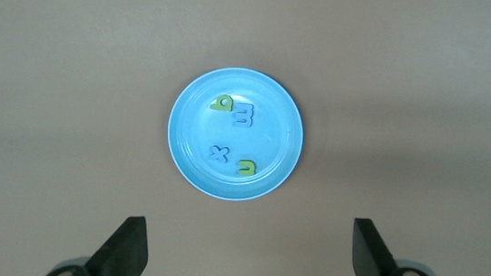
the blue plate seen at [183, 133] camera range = 0.533 metres
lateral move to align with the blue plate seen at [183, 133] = Left by 0.125 metres
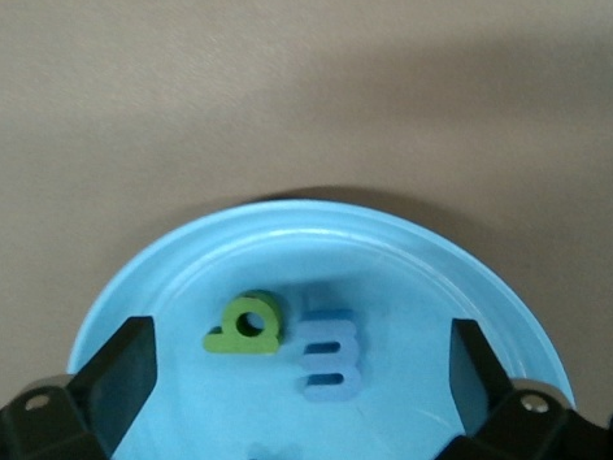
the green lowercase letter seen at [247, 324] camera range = 0.208 metres
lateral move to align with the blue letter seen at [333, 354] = Right by 0.010 metres
